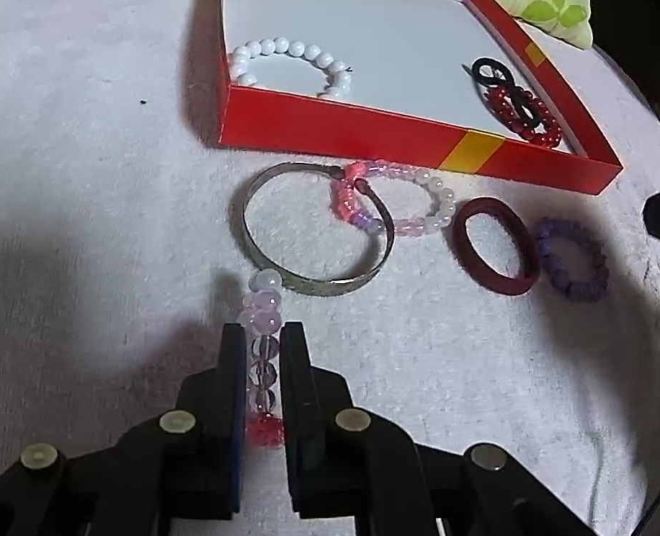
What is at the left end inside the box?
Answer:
A white beaded bracelet
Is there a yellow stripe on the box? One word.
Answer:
Yes
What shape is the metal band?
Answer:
The metal band is shaped like a round ring.
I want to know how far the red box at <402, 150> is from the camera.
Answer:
8.2 in.
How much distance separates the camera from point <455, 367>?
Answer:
6.7 in.
